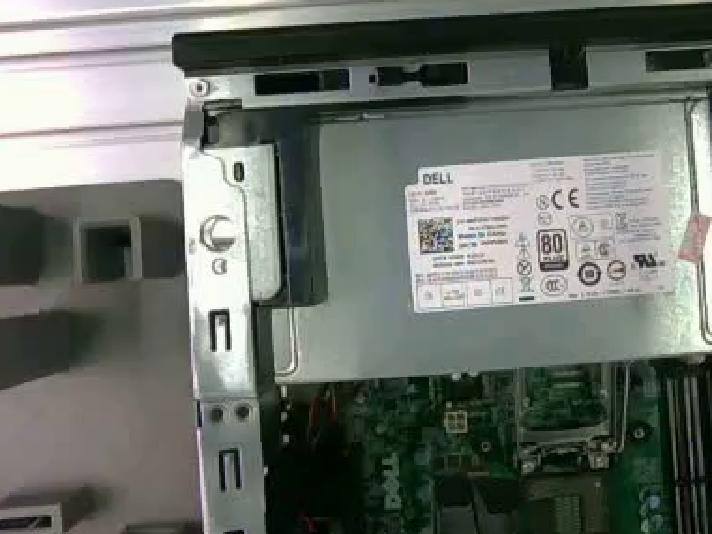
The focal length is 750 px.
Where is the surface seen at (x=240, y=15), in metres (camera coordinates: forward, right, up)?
(0.383, -0.059, 0.129)

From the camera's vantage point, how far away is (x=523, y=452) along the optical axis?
0.353 m

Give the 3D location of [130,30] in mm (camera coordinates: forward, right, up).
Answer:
(387, -115, 122)

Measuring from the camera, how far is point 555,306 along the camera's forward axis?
0.216m

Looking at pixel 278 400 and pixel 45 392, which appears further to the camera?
pixel 45 392

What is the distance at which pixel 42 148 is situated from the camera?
1.282ft

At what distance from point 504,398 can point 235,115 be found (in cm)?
20.7

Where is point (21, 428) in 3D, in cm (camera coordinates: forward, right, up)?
(38.5, -16.3, -7.9)

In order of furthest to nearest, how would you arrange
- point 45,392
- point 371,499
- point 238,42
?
point 45,392 → point 371,499 → point 238,42

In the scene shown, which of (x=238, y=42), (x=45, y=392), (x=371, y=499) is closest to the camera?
(x=238, y=42)

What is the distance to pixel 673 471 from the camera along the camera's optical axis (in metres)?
0.349

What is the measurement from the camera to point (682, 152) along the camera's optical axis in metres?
0.212

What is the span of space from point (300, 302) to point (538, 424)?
185 mm

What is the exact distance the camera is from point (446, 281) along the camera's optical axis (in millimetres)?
218

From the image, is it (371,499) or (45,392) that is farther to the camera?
(45,392)

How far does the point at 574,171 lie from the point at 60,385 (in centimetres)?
28.2

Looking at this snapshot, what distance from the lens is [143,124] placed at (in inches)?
15.22

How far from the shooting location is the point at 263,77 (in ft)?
0.694

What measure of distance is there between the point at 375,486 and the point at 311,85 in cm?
21.6

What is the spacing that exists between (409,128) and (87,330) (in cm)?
23.3

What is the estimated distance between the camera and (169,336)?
1.248 ft
